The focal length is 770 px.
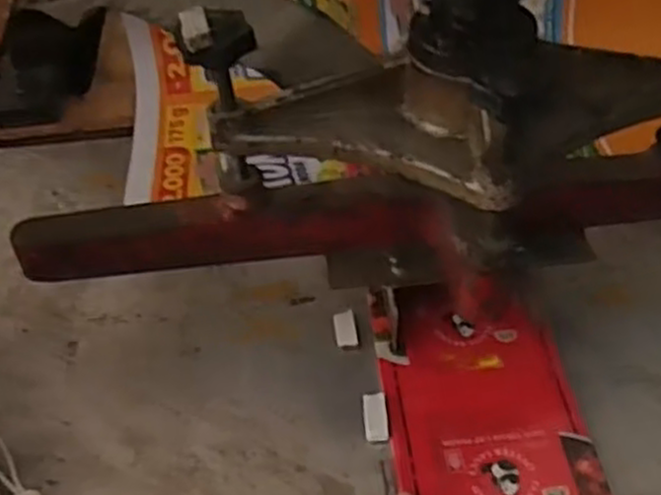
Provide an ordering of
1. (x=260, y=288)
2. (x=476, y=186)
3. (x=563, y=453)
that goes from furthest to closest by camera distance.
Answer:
(x=260, y=288), (x=563, y=453), (x=476, y=186)

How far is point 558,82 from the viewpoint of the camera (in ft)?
1.254

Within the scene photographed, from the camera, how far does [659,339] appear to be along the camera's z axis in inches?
17.78

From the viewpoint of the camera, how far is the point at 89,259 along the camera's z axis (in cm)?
43.8

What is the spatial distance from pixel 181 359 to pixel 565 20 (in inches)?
17.01

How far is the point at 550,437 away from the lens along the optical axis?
1.330 feet

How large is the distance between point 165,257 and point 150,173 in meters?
0.170

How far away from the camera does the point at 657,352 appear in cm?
44.5

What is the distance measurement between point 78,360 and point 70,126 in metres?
0.255

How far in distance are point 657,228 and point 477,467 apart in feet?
0.767

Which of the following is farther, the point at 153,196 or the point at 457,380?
the point at 153,196

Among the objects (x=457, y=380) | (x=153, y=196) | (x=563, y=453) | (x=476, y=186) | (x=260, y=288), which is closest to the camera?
(x=476, y=186)

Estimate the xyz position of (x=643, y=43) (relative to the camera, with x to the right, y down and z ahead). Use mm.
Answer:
(267, -172, 673)

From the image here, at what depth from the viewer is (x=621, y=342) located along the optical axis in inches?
17.73

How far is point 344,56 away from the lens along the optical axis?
0.450m

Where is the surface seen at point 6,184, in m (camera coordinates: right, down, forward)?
(-0.247, -0.046, 0.602)

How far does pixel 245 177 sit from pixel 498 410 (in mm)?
189

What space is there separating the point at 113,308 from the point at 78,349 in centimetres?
3.8

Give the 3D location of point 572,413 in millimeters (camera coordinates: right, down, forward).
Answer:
(134, 92, 417)

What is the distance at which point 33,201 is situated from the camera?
0.586m

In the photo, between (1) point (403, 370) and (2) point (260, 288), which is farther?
(2) point (260, 288)

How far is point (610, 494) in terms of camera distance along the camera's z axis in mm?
378
